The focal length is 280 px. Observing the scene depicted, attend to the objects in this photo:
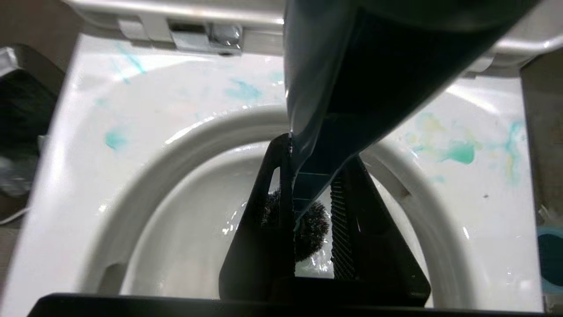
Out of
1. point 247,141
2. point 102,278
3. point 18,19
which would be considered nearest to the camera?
point 102,278

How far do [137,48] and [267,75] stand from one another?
11.3 centimetres

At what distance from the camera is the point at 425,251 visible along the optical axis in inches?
10.59

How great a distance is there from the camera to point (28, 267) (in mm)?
176

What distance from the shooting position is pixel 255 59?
247mm

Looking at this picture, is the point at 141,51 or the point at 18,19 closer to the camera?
the point at 141,51

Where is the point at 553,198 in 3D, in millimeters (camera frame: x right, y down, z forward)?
(503, 77, 512)

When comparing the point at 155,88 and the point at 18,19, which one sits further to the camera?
the point at 18,19

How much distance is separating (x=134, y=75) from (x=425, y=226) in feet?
0.948

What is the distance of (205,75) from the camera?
0.235m

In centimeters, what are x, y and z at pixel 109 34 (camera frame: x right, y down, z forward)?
(-15.1, -10.8, 24.9)

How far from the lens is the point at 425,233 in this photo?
0.267 metres

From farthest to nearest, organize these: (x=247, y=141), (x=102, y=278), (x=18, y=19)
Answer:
(x=18, y=19)
(x=247, y=141)
(x=102, y=278)

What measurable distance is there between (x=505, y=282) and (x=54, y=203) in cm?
33.0

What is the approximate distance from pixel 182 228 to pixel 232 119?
0.102 metres

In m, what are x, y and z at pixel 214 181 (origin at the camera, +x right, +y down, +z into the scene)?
(-0.062, 0.022, 0.264)

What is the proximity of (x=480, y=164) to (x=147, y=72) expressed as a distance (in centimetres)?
28.7

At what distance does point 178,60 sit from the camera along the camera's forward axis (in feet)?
0.776

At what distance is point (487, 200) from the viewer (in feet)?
0.741

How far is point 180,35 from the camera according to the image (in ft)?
0.769

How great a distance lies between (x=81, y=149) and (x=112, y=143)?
0.023 meters

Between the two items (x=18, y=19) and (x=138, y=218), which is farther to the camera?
(x=18, y=19)

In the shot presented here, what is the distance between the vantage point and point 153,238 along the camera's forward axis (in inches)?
8.62
